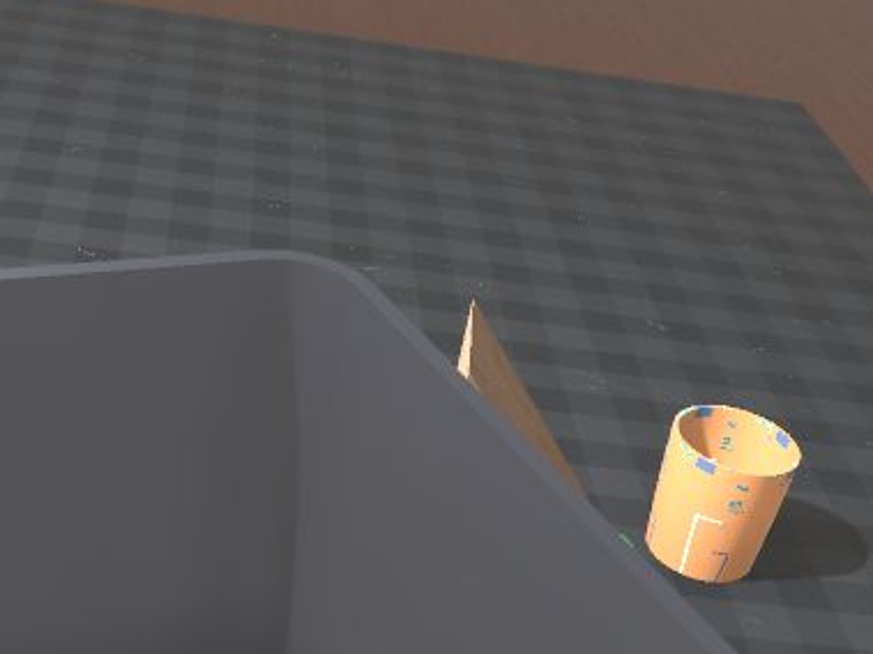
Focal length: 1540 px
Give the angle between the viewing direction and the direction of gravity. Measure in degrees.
Approximately 63°.
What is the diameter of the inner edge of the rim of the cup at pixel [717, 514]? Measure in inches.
Approximately 1.9in.
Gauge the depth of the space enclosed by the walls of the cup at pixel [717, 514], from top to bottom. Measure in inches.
Approximately 2.0in.
